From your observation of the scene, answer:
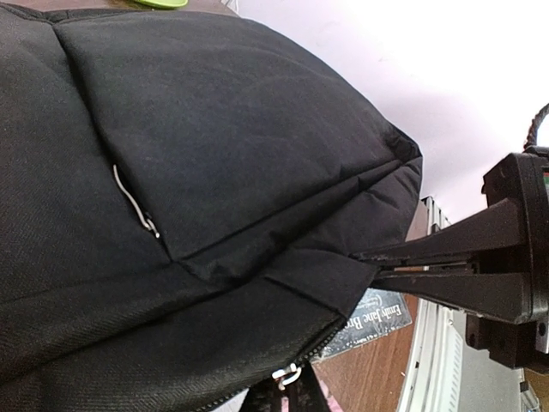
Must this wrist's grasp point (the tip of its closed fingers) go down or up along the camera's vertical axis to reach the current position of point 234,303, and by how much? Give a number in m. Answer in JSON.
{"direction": "up", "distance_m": 0.024}

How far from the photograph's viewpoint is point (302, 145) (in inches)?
6.54

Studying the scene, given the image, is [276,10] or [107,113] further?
[276,10]

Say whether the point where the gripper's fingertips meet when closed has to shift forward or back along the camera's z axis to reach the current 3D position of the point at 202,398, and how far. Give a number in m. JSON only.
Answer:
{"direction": "back", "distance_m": 0.033}

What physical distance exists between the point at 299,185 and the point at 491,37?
0.60 meters

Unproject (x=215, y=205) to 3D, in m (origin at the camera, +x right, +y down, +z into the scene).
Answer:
(-0.027, -0.004, 0.115)

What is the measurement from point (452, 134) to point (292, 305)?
624mm

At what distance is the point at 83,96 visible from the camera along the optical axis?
113mm

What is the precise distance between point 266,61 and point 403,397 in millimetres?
336

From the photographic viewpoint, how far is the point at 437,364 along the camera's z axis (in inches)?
11.83

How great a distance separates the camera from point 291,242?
12.9 centimetres

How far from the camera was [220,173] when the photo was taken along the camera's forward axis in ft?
0.41

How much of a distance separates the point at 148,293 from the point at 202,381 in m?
0.04

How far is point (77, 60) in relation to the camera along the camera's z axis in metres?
0.12

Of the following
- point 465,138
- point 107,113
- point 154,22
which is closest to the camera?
point 107,113

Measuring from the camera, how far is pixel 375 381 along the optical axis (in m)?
0.23

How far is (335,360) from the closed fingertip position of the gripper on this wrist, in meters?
0.15

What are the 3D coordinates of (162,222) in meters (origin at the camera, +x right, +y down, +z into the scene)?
(-0.044, 0.003, 0.099)

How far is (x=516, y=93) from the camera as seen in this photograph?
433 millimetres

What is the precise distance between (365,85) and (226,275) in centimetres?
61.5

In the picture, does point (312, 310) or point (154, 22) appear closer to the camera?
point (312, 310)

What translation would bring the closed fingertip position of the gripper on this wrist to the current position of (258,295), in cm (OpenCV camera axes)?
(-0.9, -2.6, 0.2)

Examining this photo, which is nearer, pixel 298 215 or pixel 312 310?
pixel 312 310

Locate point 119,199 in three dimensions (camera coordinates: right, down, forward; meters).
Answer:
(-0.062, -0.006, 0.098)

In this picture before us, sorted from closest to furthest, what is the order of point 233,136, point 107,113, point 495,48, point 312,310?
point 312,310 → point 107,113 → point 233,136 → point 495,48

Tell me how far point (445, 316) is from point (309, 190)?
0.37 m

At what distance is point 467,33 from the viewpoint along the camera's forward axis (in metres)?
0.43
